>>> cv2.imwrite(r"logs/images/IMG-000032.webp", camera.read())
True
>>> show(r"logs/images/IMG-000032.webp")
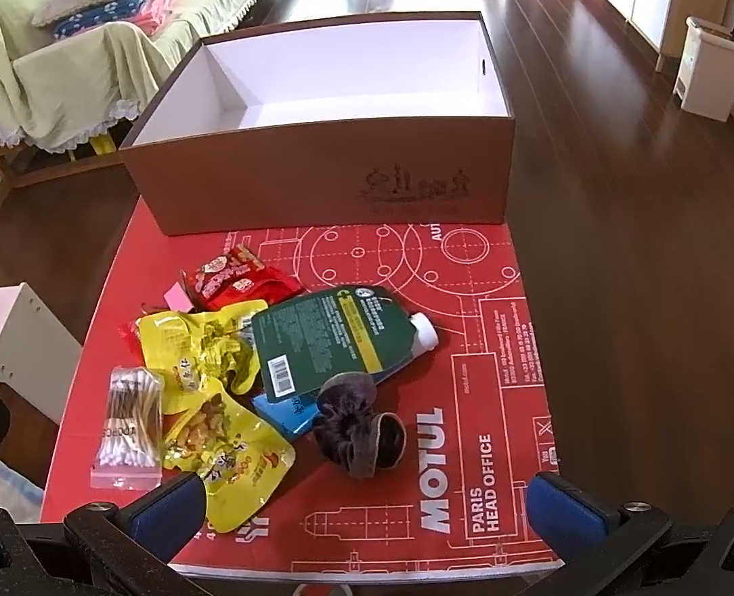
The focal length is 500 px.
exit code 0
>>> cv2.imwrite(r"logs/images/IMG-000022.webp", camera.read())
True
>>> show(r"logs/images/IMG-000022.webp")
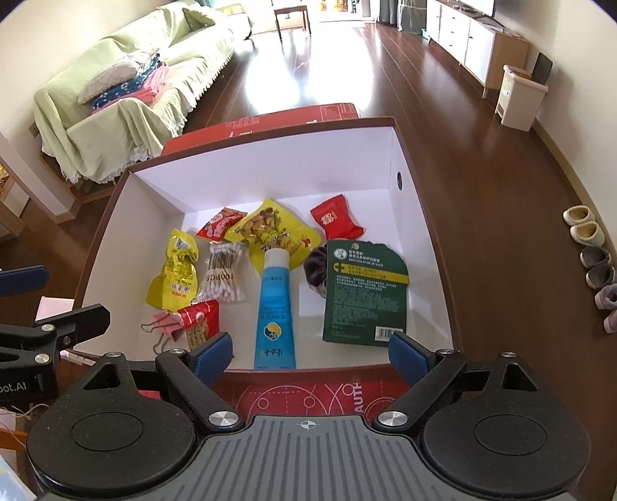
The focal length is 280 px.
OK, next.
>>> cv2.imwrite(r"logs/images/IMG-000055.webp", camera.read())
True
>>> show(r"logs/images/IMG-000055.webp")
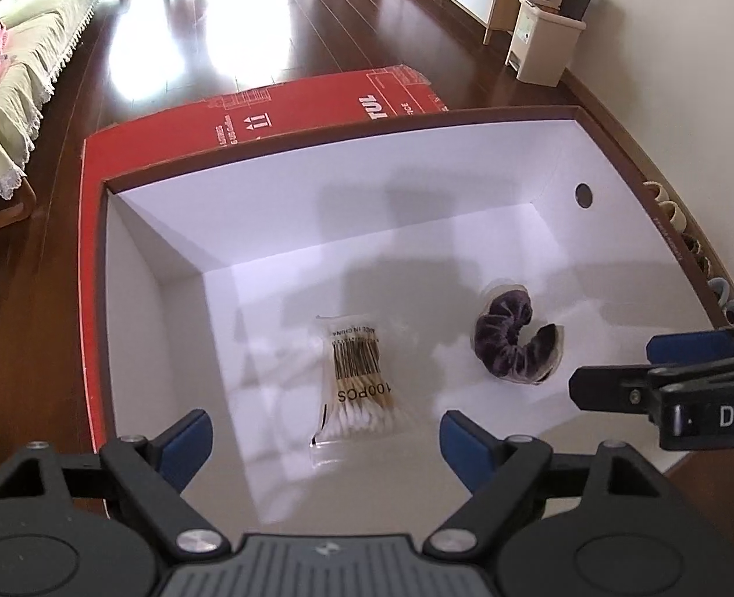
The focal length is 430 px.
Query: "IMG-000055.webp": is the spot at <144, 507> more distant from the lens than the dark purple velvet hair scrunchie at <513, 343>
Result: No.
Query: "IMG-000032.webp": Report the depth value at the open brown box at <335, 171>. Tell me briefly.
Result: 42.6 cm from the camera.
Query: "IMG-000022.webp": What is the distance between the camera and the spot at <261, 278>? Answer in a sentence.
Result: That's 33.1 cm.
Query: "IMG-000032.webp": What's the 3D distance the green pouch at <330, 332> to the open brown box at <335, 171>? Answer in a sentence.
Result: I'd say 14.9 cm.
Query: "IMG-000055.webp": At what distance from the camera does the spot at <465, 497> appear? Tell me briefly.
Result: Looks like 25.2 cm.
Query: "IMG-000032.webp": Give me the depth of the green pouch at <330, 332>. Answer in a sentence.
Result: Its depth is about 36.1 cm.
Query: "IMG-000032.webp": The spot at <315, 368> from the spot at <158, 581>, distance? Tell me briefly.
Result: Best guess: 27.9 cm.
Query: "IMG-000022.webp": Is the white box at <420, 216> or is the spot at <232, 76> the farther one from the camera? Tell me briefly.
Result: the spot at <232, 76>
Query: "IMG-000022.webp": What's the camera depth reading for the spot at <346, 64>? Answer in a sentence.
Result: Its depth is about 198.7 cm.
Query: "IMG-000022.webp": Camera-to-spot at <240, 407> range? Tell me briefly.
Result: Roughly 26.9 cm.
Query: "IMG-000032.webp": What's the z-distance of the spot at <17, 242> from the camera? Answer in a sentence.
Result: It's roughly 160.7 cm from the lens.
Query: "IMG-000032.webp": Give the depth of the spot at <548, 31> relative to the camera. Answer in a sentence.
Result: Its depth is about 227.5 cm.
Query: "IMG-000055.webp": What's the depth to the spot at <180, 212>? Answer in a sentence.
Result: It's roughly 25.2 cm from the lens.
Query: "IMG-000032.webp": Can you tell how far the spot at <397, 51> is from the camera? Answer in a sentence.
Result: The spot at <397, 51> sits about 57.0 cm away.
